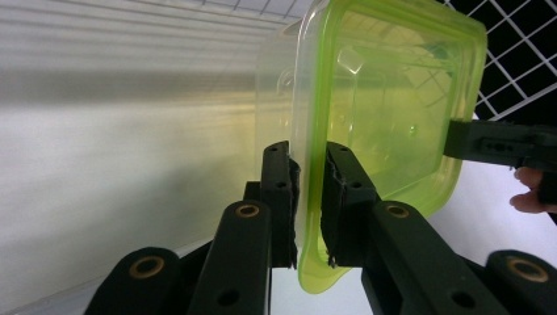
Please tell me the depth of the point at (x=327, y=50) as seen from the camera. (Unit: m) 0.089
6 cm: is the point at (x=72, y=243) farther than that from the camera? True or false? true
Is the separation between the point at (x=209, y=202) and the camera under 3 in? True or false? false
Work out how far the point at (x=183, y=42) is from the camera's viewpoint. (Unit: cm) 17.7
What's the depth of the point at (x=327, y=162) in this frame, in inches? 3.8
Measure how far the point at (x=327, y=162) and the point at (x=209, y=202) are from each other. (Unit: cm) 6.8
